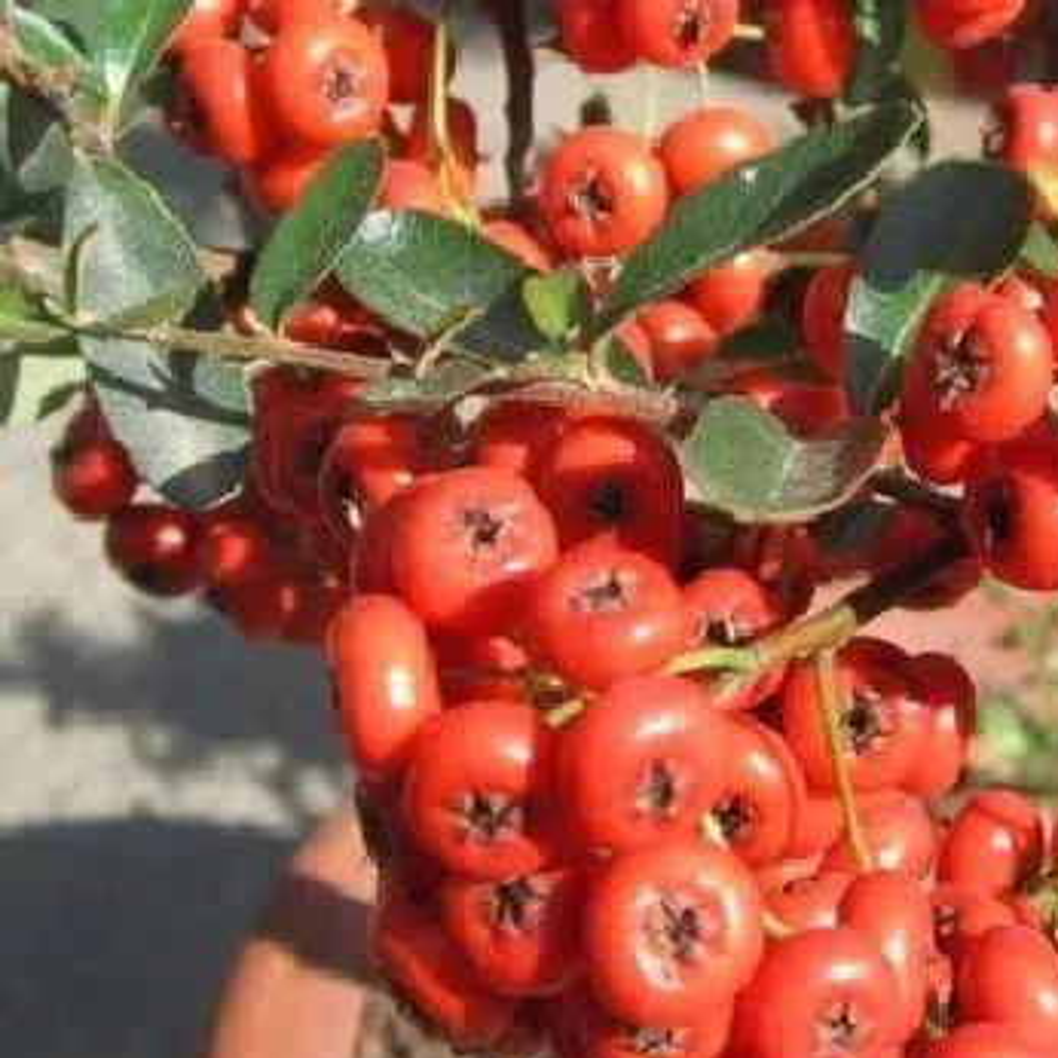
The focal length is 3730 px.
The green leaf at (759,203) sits 178 millimetres from the camera.
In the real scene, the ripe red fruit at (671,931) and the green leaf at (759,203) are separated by 38 millimetres, point to point.
